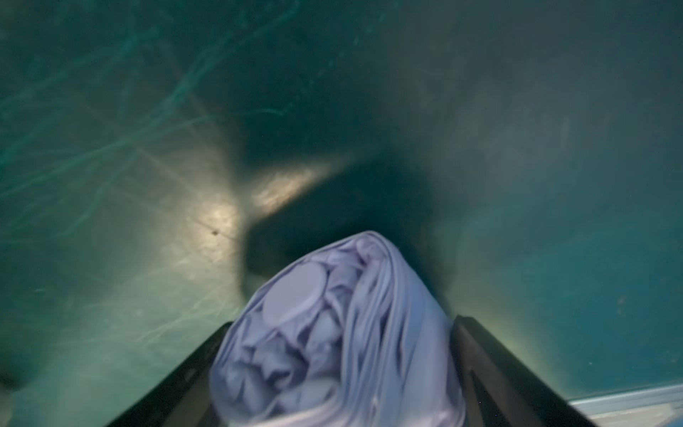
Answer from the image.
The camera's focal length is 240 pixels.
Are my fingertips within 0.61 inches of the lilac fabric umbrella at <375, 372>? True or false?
false

